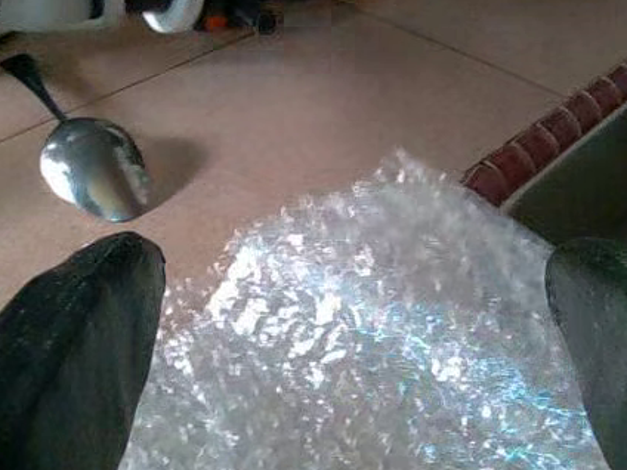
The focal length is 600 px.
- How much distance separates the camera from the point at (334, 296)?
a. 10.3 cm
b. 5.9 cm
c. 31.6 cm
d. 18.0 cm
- d.
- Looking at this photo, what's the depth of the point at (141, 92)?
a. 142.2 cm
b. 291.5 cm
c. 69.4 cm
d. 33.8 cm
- d.
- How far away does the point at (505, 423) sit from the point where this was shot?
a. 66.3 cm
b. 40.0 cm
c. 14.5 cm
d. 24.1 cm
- c.
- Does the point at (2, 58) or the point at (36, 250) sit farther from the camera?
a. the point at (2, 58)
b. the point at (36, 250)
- a.
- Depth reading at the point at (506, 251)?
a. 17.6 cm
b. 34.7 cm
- a.
